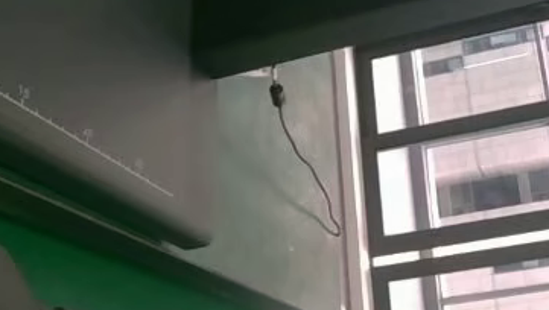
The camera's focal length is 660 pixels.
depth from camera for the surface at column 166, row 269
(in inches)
22.9 inches

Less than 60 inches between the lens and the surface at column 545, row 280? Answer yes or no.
no

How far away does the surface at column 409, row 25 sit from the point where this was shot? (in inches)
20.7 inches

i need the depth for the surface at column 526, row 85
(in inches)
147.8 inches

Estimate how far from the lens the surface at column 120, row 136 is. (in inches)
18.6 inches

